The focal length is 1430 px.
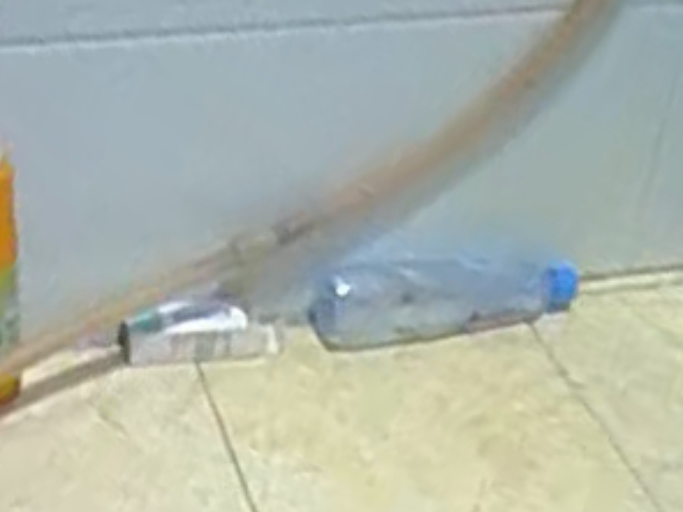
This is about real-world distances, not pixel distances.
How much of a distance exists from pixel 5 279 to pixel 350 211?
1.106ft

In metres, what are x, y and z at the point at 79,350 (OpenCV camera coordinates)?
(-0.225, 0.081, 1.216)

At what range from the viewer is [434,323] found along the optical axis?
1272mm

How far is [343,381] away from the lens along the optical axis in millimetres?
1247

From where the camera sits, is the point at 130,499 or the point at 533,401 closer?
the point at 130,499

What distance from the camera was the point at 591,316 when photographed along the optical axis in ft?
4.391

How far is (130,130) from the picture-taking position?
120.5 centimetres

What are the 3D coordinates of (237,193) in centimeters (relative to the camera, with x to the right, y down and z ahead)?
(-9.1, -5.5, 125.7)

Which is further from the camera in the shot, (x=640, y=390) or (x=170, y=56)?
(x=640, y=390)

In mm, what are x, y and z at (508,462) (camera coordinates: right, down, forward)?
(134, 167, 1168)

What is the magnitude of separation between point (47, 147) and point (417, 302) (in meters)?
0.351

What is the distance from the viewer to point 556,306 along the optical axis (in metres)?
1.335

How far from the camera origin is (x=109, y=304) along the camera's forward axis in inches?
49.08

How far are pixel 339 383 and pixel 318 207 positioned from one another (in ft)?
0.525

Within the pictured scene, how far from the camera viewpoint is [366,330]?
1266 mm

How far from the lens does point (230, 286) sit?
1.280m

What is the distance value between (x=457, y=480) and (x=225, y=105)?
36.0 cm

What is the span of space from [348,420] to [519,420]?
14.4 centimetres

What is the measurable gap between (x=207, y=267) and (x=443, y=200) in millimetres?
229

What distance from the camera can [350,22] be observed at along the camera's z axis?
115.1 centimetres
